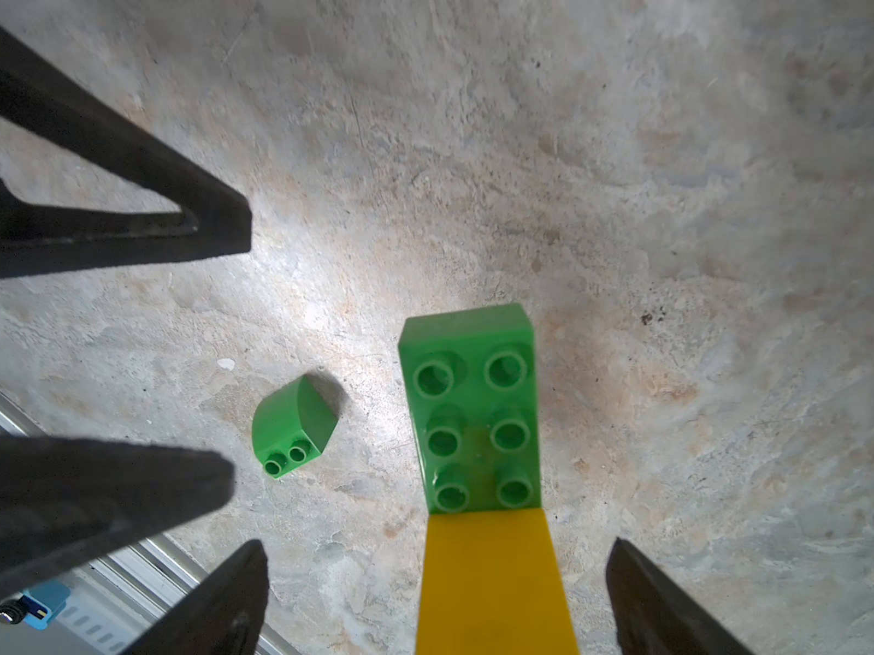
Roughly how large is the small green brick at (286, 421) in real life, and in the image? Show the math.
Real size ≈ 4.1 cm
Edges: (270, 395), (311, 460)
Size in the image = √((311 − 270)² + (460 − 395)²) = 77 px
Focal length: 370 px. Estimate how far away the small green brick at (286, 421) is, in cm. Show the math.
Distance from the camera = focal length × real size ÷ size in the image = 370 × 4.1 ÷ 77 = 19.7 cm
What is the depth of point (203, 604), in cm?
7.3
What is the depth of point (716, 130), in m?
0.149
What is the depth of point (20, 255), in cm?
10.4
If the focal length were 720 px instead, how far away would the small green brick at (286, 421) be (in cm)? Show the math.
Distance from the camera = focal length × real size ÷ size in the image = 720 × 4.1 ÷ 77 = 38.3 cm
